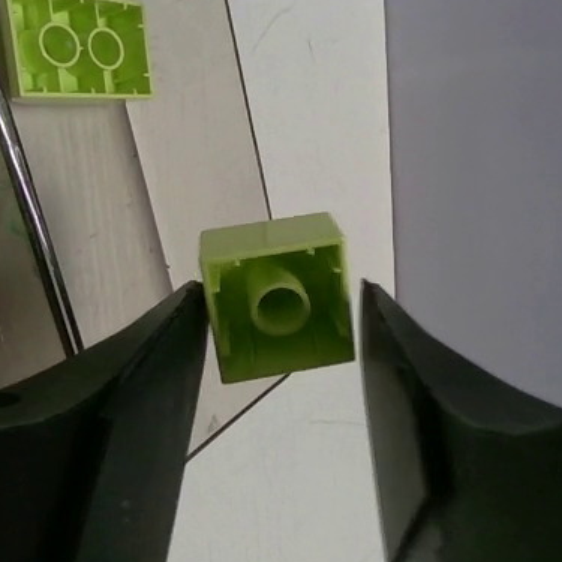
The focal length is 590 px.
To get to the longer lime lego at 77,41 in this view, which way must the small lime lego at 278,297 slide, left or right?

left

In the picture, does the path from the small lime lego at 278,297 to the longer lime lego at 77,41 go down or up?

up

